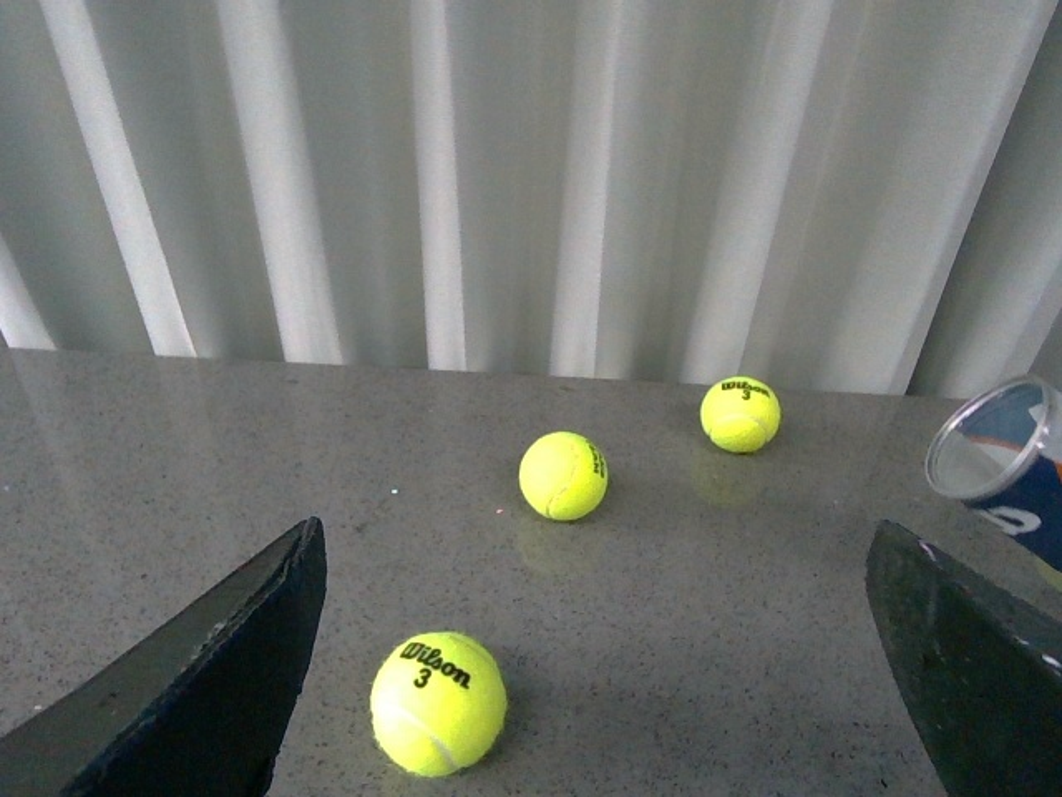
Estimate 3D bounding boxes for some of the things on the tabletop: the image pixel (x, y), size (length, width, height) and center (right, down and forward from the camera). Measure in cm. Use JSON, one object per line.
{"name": "yellow tennis ball", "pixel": [438, 701], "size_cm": [5.7, 5.7, 6.2], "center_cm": [-4.5, 16.0, 32.5]}

